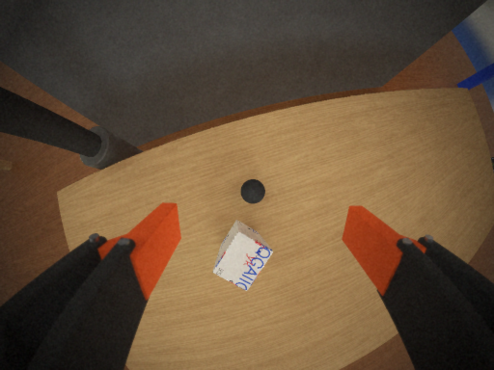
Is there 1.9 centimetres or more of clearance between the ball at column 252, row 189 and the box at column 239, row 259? yes
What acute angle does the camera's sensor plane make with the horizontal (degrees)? 6
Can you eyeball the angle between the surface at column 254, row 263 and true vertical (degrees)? 90
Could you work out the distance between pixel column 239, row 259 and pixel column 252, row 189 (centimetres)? 14.1
